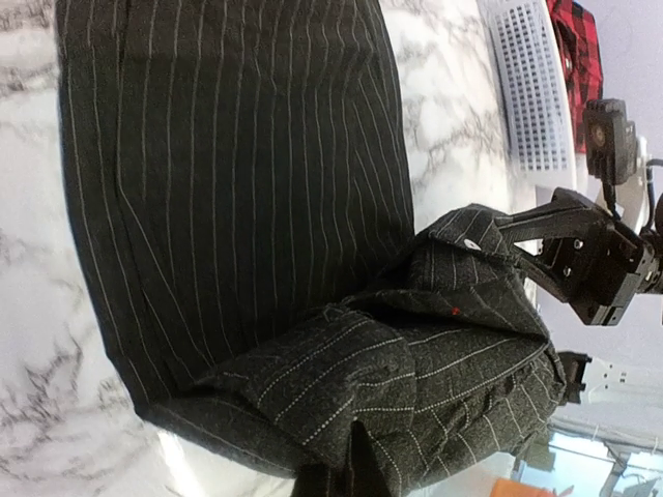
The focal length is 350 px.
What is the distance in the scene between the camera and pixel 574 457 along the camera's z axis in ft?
6.524

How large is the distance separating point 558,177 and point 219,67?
450 mm

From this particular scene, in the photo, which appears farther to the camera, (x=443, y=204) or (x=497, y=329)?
(x=443, y=204)

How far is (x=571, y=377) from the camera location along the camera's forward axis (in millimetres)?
437

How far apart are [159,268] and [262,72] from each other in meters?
0.116

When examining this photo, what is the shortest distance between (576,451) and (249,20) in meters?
3.111

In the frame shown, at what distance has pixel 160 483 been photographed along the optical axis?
0.498 ft

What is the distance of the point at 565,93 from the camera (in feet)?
1.192

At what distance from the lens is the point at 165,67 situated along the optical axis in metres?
0.134

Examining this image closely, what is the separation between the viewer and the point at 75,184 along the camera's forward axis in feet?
0.392

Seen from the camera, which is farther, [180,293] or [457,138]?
[457,138]

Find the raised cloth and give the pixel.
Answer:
[415,362]

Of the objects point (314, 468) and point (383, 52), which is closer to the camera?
point (314, 468)

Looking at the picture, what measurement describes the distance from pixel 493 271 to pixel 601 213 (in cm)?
10.8

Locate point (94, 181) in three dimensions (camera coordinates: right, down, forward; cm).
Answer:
(-10.5, -3.2, 12.4)

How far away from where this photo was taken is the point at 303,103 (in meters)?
0.191

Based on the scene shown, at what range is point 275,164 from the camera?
0.603 feet

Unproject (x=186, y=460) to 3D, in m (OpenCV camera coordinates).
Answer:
(-0.087, 0.118, 0.164)
